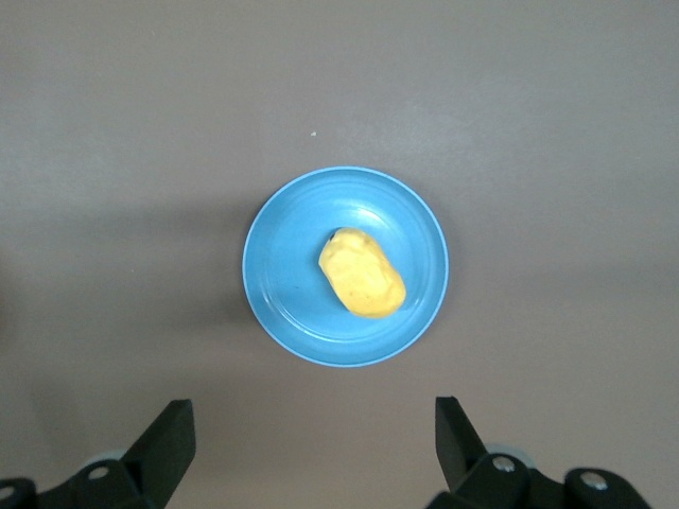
Edge to edge, the plate spans 195mm.
Edge to edge, the lumpy yellow potato spans 56mm.
The maximum extent of the lumpy yellow potato is roughly 87mm.
When the plate and the lumpy yellow potato are compared by camera distance, the farther is the plate.
